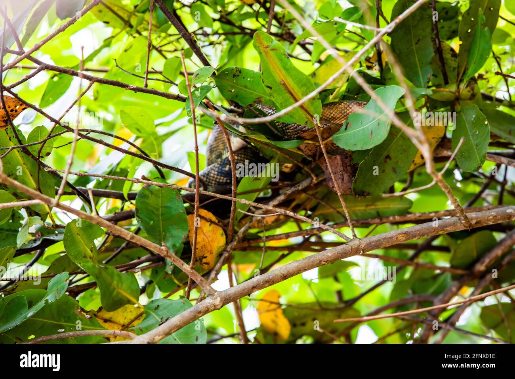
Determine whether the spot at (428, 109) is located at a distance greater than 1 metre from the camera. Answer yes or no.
No.
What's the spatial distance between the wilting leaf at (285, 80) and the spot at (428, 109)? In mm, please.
194 millimetres.
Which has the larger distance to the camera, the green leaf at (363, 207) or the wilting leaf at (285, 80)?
The green leaf.
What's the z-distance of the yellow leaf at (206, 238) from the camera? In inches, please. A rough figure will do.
26 inches.
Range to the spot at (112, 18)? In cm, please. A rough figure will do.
78 centimetres.
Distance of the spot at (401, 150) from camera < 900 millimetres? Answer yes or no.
Yes.
